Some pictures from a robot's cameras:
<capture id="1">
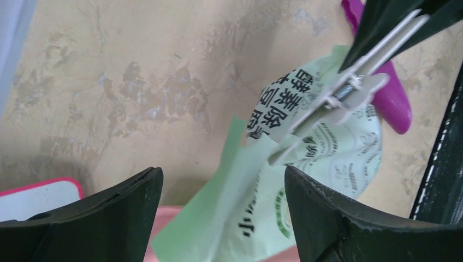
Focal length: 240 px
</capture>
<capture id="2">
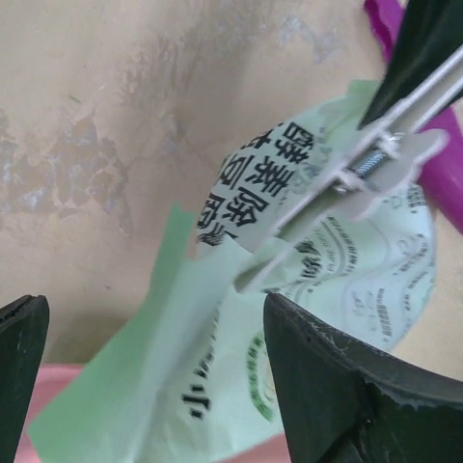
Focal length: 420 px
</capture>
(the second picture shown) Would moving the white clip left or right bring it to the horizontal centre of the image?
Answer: left
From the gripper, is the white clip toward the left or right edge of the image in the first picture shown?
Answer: right
